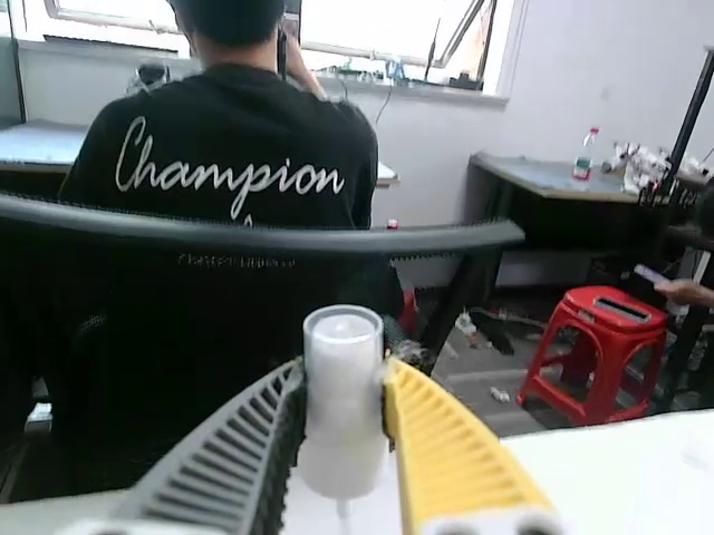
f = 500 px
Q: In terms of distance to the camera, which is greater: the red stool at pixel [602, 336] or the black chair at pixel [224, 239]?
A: the red stool
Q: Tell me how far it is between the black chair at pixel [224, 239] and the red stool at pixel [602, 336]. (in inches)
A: approximately 56.6 in
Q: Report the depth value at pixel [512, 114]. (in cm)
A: approximately 216.6 cm
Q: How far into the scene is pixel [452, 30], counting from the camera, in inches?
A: approximately 81.5 in
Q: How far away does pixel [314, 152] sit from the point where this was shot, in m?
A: approximately 0.584 m
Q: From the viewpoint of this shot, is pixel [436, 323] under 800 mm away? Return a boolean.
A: true
